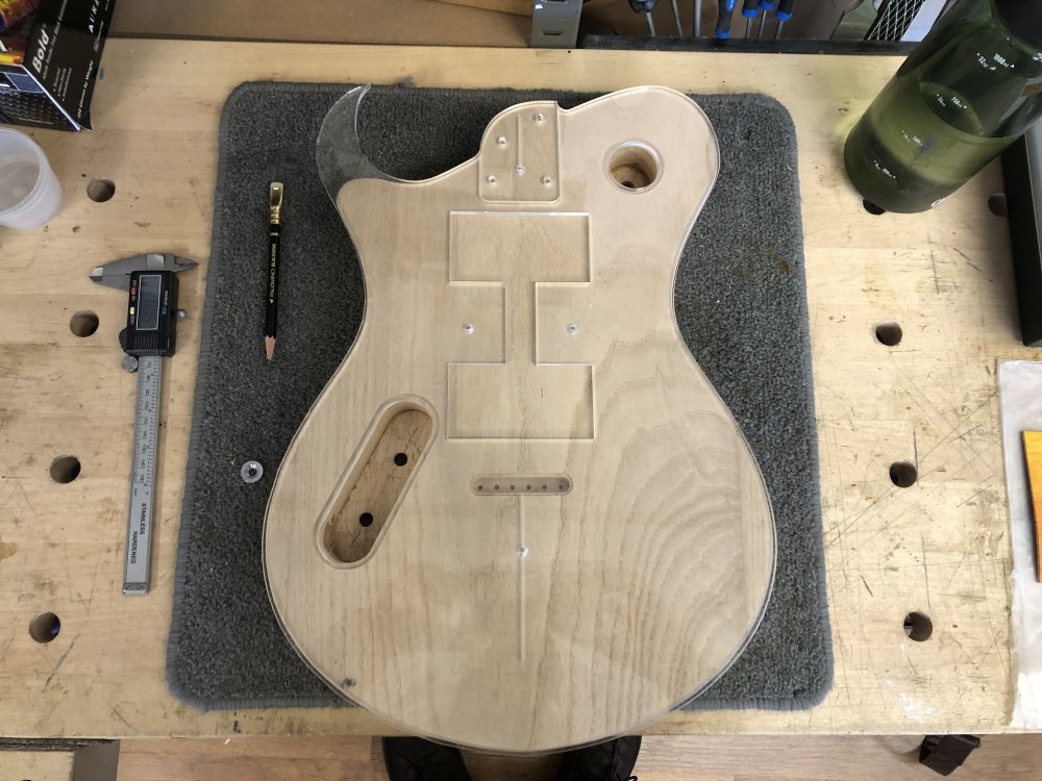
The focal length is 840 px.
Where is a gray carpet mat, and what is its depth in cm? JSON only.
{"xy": [323, 327], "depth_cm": 58.5}
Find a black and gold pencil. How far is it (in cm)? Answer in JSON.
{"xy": [272, 267], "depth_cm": 58.7}
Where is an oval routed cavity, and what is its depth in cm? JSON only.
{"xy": [376, 481], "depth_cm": 54.5}
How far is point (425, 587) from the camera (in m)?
0.50
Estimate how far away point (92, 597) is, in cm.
53.9
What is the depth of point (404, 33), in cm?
64.7
